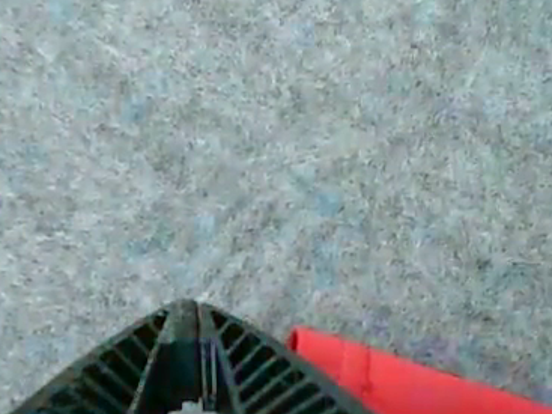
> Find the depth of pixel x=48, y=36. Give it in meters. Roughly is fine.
0.18m
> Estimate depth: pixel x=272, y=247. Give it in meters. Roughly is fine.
0.17m
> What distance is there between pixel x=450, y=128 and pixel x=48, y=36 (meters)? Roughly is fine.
0.11m
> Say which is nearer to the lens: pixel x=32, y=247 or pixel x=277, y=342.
Pixel x=277, y=342
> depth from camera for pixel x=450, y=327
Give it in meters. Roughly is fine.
0.18m
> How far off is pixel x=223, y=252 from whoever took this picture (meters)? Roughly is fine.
0.17m
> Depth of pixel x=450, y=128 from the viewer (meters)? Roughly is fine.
0.19m
